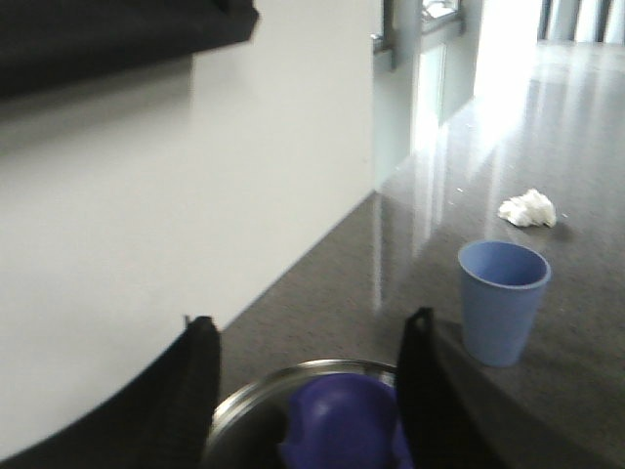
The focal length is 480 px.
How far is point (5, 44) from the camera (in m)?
0.232
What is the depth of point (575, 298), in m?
0.579
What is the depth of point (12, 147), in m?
0.304
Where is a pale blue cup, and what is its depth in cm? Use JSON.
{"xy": [504, 276], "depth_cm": 47.6}
